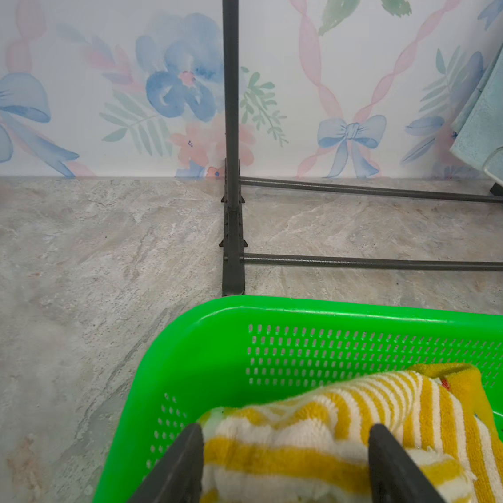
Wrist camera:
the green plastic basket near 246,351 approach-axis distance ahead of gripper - 12.8 cm
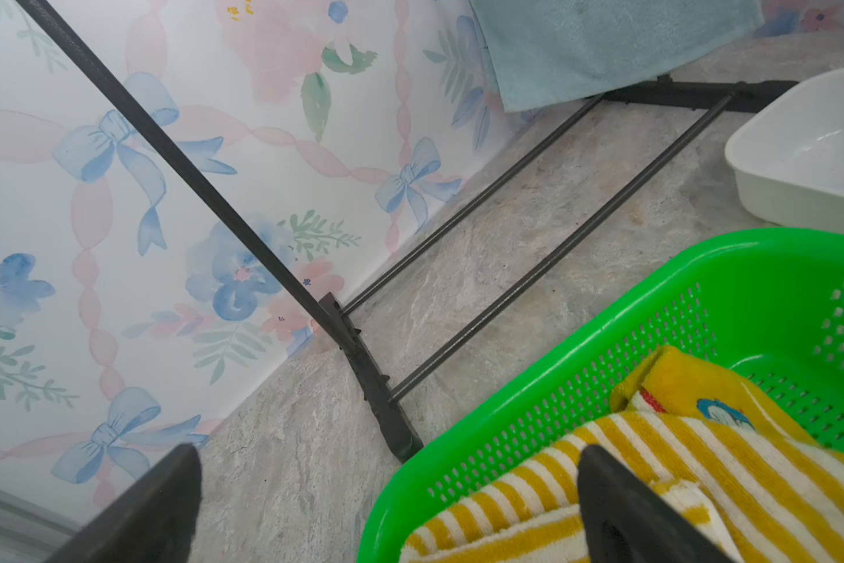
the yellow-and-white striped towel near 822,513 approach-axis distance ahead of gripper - 4.3 cm
